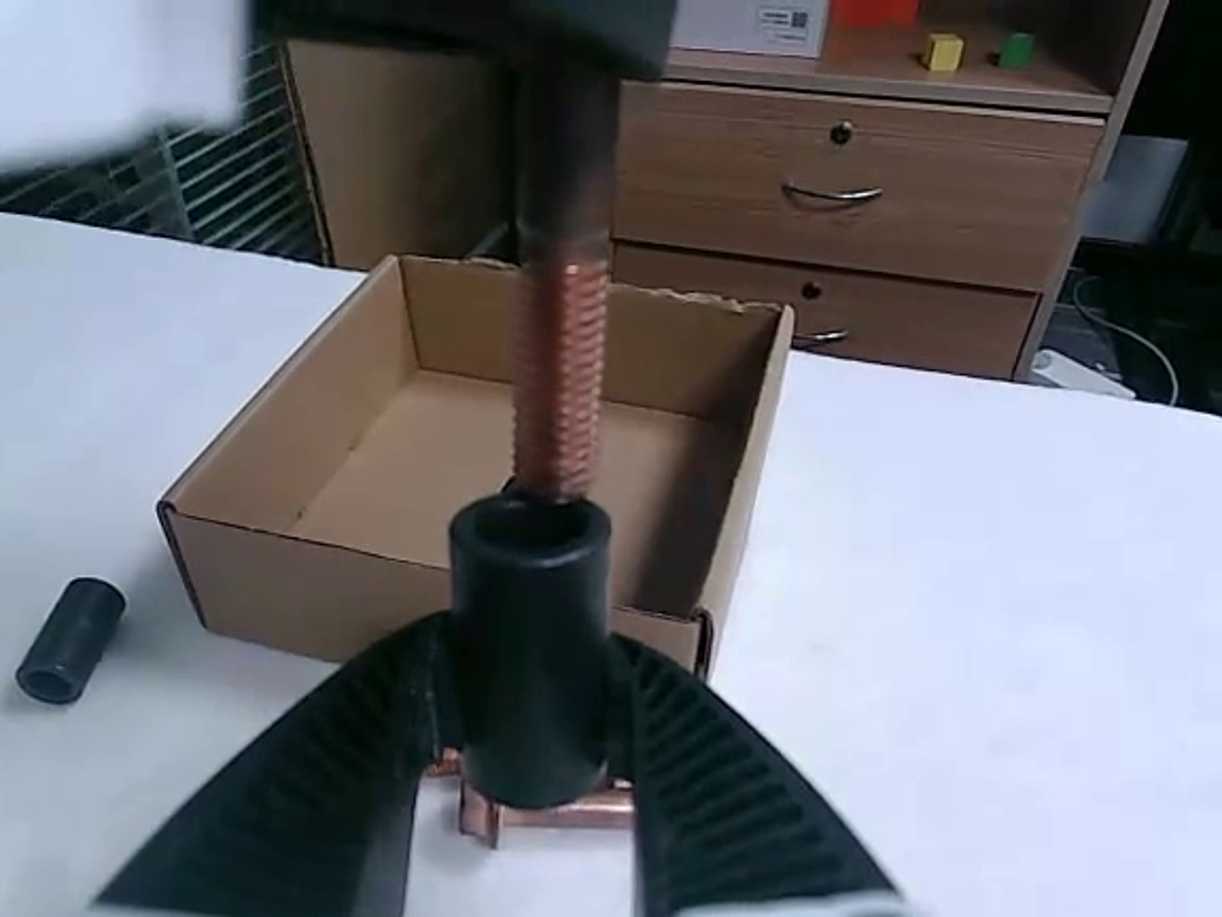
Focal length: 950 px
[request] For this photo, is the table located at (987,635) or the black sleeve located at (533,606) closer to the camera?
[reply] the black sleeve
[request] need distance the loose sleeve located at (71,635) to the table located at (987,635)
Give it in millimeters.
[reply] 274 mm
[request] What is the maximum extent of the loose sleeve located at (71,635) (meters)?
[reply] 0.04 m
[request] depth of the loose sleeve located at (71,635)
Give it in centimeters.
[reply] 28 cm
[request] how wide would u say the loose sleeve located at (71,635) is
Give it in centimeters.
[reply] 2 cm
